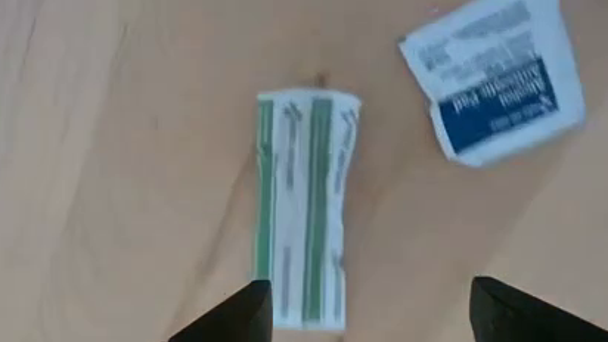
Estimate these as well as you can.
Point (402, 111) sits 0.155 m from the camera.
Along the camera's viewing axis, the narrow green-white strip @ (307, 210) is 0.164 m out.
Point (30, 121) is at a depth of 0.159 m.
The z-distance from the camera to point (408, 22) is 0.148 m.
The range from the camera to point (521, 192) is 0.160 m.
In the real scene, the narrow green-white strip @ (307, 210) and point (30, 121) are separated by 0.094 m, point to point.
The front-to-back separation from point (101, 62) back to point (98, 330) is 0.024 m.
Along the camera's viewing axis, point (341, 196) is 0.162 m out.
